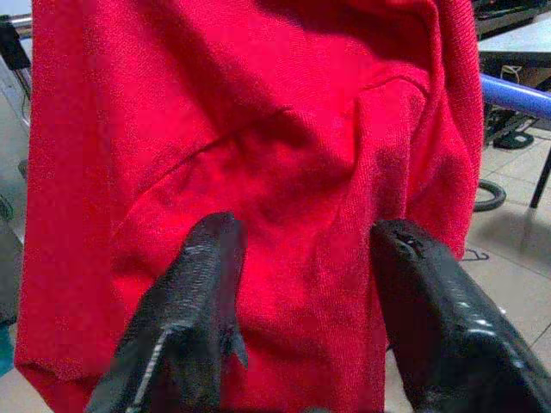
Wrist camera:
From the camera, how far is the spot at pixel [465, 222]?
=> 110 millimetres.
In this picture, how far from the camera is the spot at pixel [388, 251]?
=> 86 millimetres.
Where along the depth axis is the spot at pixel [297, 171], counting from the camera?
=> 102 millimetres.
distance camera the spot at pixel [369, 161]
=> 97 millimetres.
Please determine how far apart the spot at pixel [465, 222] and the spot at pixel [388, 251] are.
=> 41 millimetres.
